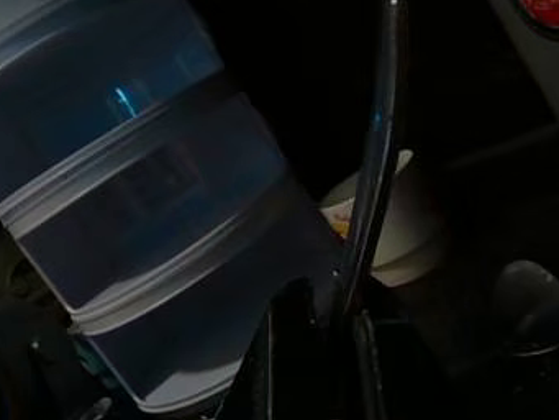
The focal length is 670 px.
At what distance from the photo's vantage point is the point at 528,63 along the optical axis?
0.315 meters

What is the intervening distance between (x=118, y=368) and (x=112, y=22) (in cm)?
26.4

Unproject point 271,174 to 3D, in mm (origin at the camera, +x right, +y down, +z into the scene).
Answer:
(-8, -31, 551)

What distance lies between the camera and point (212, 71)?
0.548 meters

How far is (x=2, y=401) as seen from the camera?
580 millimetres

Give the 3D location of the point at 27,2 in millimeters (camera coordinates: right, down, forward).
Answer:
(-189, -155, 486)

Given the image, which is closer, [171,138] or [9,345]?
[171,138]

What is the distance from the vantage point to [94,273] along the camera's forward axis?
496 mm

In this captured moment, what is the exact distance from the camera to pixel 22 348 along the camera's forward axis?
61.9cm

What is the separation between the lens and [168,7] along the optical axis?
1.734 feet

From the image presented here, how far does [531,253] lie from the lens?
45.6cm

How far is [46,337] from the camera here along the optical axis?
2.085ft

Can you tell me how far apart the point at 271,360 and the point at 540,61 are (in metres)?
0.266

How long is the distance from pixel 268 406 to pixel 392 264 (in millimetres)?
451

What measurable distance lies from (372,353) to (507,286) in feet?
1.199

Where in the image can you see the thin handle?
[377, 128]

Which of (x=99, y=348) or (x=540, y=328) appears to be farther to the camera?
(x=99, y=348)
